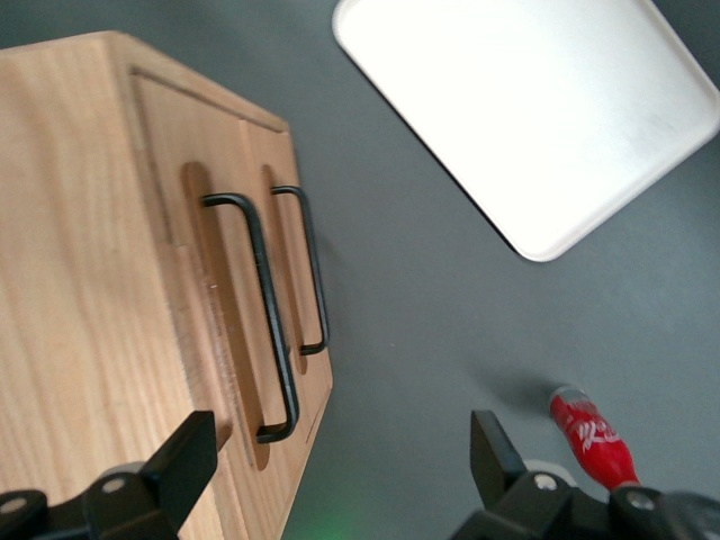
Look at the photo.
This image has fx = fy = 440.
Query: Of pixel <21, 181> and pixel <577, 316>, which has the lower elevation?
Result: Pixel <577, 316>.
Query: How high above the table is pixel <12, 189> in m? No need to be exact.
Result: 0.34 metres.
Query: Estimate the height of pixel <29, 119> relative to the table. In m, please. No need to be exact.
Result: 0.34 metres.
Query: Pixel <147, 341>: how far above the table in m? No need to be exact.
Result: 0.34 metres.
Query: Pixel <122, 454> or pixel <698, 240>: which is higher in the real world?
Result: Pixel <122, 454>.
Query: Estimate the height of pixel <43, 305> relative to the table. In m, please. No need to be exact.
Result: 0.34 metres.
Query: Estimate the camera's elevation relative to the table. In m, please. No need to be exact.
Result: 0.54 metres.
